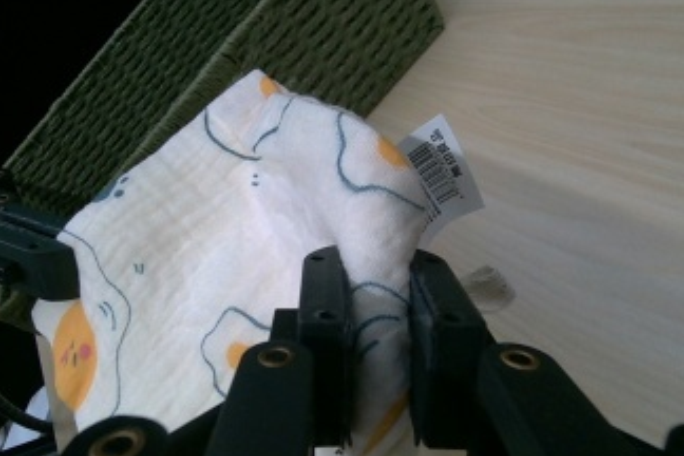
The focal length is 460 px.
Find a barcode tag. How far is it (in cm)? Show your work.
Pixel: (431, 148)
Edges: (414, 133), (450, 220)
Size in the image = sqrt((450 - 414)**2 + (220 - 133)**2) = 94 px
Real size ~ 3.5 cm
Depth = focal length * real size / size in the image = 460 * 3.5 / 94 = 17.1 cm
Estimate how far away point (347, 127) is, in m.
0.12
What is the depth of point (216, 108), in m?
0.17
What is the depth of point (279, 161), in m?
0.14
